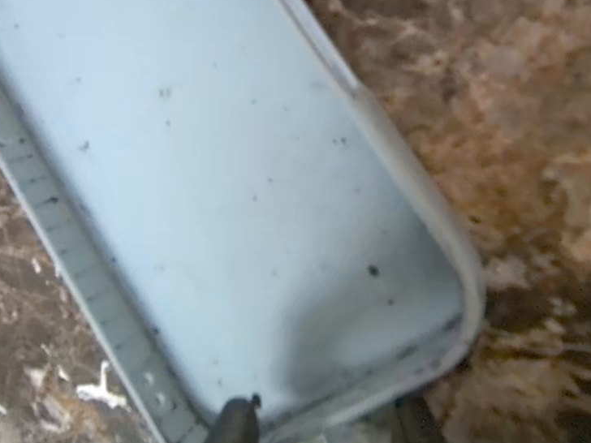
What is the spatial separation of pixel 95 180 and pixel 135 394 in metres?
0.043

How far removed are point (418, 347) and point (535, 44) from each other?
5.1 cm

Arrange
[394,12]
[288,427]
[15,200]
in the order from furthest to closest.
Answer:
[15,200] → [288,427] → [394,12]

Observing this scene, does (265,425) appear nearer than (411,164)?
No

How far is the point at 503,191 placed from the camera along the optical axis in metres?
0.084

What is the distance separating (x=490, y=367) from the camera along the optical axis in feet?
0.309

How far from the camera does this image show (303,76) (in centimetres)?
9.1

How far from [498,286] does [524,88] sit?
0.099ft

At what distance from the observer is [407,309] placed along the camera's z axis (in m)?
0.096

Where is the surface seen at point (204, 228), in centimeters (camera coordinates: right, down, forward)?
(-1.7, 0.0, 11.1)

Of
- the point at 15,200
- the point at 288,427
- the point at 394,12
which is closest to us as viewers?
the point at 394,12

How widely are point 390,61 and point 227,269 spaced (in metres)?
0.050

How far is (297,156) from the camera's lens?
0.096m

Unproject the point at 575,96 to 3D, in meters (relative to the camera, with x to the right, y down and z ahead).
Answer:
(0.041, -0.017, 0.076)

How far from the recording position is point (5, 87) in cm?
12.6

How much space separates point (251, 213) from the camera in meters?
0.105

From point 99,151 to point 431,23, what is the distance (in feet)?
0.245

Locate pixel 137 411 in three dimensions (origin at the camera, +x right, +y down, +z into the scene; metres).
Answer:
(-0.035, 0.039, 0.136)

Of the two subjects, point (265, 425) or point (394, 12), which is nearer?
point (394, 12)

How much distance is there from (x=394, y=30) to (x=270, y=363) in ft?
0.211

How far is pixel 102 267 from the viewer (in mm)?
127

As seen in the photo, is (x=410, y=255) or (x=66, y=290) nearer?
(x=410, y=255)

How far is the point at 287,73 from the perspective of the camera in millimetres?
92
